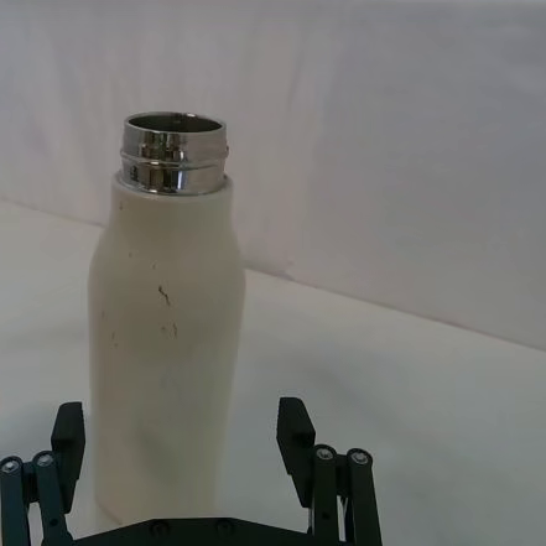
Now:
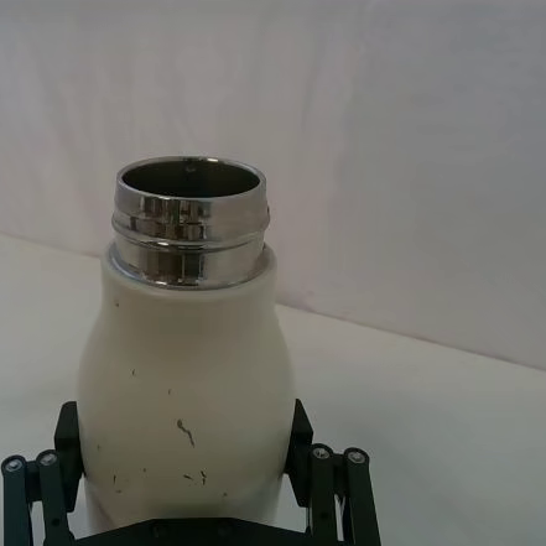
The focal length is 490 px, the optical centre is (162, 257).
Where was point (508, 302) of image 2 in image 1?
[458, 272]
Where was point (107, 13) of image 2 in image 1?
[117, 2]
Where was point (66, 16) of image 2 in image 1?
[80, 4]
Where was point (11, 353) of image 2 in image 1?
[21, 302]
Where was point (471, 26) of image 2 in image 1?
[430, 28]
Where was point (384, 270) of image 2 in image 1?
[353, 241]
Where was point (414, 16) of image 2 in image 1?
[383, 17]
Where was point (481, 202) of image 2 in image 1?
[436, 182]
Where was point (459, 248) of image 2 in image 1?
[418, 222]
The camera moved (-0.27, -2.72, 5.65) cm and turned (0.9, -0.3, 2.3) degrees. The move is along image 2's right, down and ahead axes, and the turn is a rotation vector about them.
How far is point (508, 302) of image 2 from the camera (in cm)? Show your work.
Same point in image 1: (458, 272)
Lens distortion: small
Without the rotation = (458, 272) rotated by (-0.9, 0.3, -2.3) degrees = (462, 268)
Parallax in x = 462 - 508 = -46 px
Pixels from centre = 462 - 162 = 300 px
Depth = (focal length * move right - pixels from centre * move ahead) / parallax = (490 * (-0.27) - 300 * 5.65) / (-46) = (-132.3 - 1695) / (-46) = -1827.3 / (-46) = 39.7 cm
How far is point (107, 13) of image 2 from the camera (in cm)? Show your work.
Same point in image 1: (117, 2)
Lens distortion: small
Without the rotation = (117, 2) rotated by (-0.9, 0.3, -2.3) degrees = (110, 14)
Parallax in x = 110 - 107 = 3 px, too small to triangulate
Depth ~ 44.7 cm
